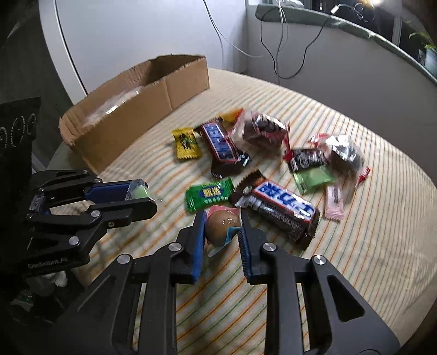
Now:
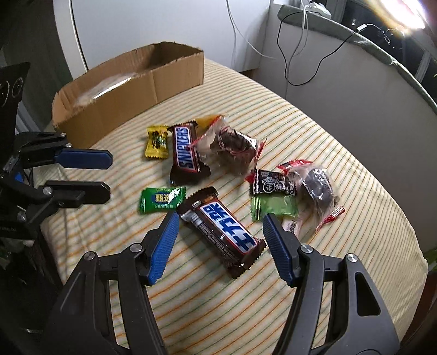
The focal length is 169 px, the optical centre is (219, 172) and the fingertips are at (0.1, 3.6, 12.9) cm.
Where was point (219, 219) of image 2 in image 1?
[276, 195]
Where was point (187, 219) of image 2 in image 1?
[245, 205]
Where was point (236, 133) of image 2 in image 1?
[267, 118]
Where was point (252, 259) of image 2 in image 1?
[314, 227]
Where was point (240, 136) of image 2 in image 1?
[270, 120]
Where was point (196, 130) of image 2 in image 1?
[224, 125]
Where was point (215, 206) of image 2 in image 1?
[268, 185]
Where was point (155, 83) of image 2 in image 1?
[168, 90]
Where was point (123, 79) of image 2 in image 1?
[131, 93]
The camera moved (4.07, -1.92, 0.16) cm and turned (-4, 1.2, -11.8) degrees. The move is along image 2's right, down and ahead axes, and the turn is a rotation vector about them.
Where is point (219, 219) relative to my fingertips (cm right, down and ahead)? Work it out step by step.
In image 1: (276, 195)
Lens distortion: small
Corrected for the turn = (276, 195) rotated by (4, -1.2, 11.8) degrees = (267, 194)
Shift in x = 267 - 219 = 48 px
Pixels from centre = 267 - 219 = 48 px
Depth = (focal length × move right - pixels from centre × move ahead) / shift = (169 × 4.07 - 48 × 0.16) / 48 = (687.83 - 7.68) / 48 = 680.15 / 48 = 14.2 cm
Right of the camera = (x - centre x) × depth / focal length = (219 - 219) × 14.2 / 169 = 0.0 cm
Down from the camera = (y - centre y) × depth / focal length = (219 - 172) × 14.2 / 169 = 3.9 cm
From the fingertips = (right, down, depth) - fingertips = (0.0, 3.9, 14.2) - (0.1, 3.6, 12.9) = (-0.1, 0.3, 1.3) cm
Between the fingers? maybe
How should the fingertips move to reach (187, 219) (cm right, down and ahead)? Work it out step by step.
In image 1: (245, 205)
Lens distortion: small
Corrected for the turn = (245, 205) rotated by (4, -1.2, 11.8) degrees = (235, 197)
Shift in x = 235 - 187 = 48 px
Pixels from centre = 235 - 219 = 16 px
Depth = (focal length × move right - pixels from centre × move ahead) / shift = (169 × 4.07 - 16 × 0.16) / 48 = (687.83 - 2.56) / 48 = 685.27 / 48 = 14.3 cm
Right of the camera ≈ -2.8 cm
Down from the camera ≈ 4.2 cm
From the fingertips = (right, down, depth) - fingertips = (-2.8, 4.2, 14.3) - (0.1, 3.6, 12.9) = (-2.9, 0.6, 1.4) cm
Between the fingers? maybe
